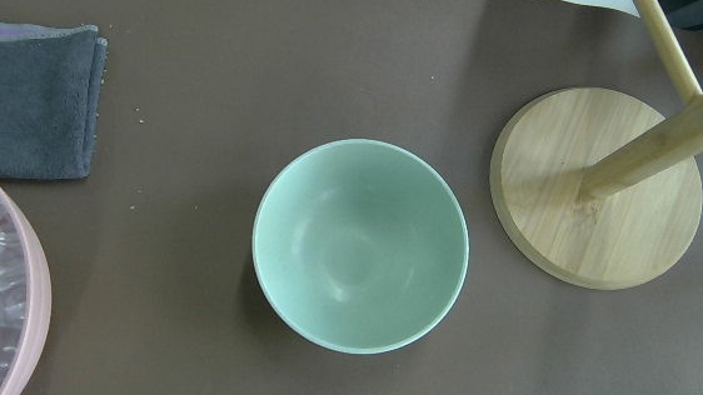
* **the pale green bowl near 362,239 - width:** 13 centimeters
